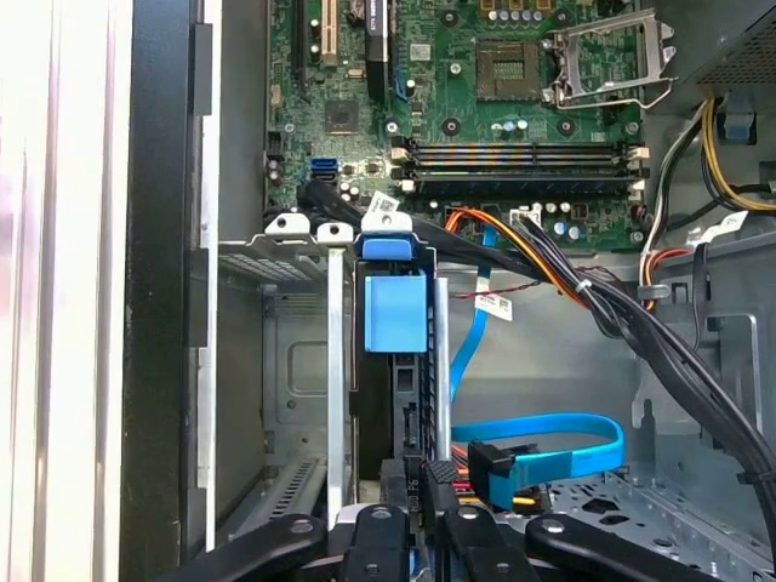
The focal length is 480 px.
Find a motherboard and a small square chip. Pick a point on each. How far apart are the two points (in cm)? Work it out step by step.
Motherboard: pixel (416, 103), depth ≈ 31.4 cm
Small square chip: pixel (341, 114), depth ≈ 31.5 cm
Gap across the image ≈ 5.0 cm
Depth gap = 31.5 - 31.4 = 0.1 cm
Distance = sqrt(gap across the image^2 + depth gap^2) = sqrt(5.0^2 + 0.1^2) = 5.0 cm
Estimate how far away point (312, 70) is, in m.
0.317
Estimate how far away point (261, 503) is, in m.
0.231
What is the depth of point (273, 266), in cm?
23.8
